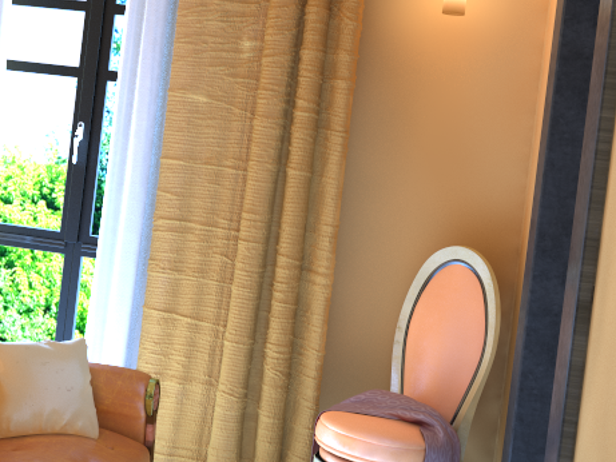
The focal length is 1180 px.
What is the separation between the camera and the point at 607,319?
2771 millimetres

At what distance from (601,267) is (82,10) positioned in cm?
304

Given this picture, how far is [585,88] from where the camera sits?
4.01m

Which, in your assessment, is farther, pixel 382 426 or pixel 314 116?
pixel 314 116

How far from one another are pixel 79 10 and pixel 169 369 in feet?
5.43

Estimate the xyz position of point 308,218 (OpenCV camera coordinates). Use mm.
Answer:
(-2, -52, 4789)

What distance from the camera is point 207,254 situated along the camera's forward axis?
4.83 metres

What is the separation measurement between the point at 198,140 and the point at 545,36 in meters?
1.44

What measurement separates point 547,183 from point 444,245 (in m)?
0.91

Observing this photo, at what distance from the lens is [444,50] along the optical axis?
15.9ft

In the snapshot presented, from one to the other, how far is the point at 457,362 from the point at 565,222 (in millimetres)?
822

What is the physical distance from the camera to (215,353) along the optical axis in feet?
15.9

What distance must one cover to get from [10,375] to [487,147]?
2107 millimetres

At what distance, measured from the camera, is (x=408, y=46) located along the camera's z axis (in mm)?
4844

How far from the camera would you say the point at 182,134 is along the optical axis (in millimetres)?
4793

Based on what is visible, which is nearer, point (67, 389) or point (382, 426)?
point (67, 389)

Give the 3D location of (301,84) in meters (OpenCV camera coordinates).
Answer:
(-0.03, -0.58, 4.68)

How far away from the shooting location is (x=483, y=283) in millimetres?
4630

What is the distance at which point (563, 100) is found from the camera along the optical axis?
4.01 metres

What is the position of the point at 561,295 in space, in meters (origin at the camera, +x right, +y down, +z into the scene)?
(0.83, 0.21, 4.06)

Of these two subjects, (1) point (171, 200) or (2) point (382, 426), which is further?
(1) point (171, 200)

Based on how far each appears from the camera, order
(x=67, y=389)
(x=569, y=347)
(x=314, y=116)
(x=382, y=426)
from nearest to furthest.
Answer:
(x=569, y=347) < (x=67, y=389) < (x=382, y=426) < (x=314, y=116)

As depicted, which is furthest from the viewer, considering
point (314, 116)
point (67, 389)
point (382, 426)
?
point (314, 116)
